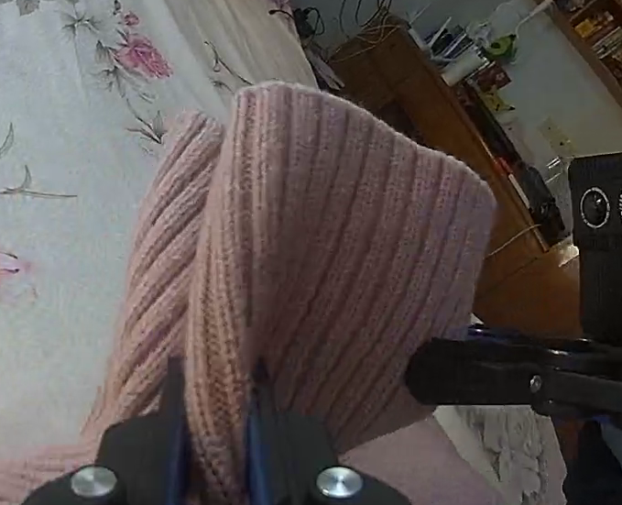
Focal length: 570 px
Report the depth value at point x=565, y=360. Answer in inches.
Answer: Roughly 6.3 inches.
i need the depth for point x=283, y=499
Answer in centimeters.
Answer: Roughly 7.8 centimeters.
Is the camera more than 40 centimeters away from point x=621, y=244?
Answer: No.
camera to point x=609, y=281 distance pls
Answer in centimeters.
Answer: Roughly 22.1 centimeters.
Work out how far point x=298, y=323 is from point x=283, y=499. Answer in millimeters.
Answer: Roughly 55 millimeters.
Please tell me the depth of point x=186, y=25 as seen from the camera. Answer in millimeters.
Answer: Roughly 854 millimeters.
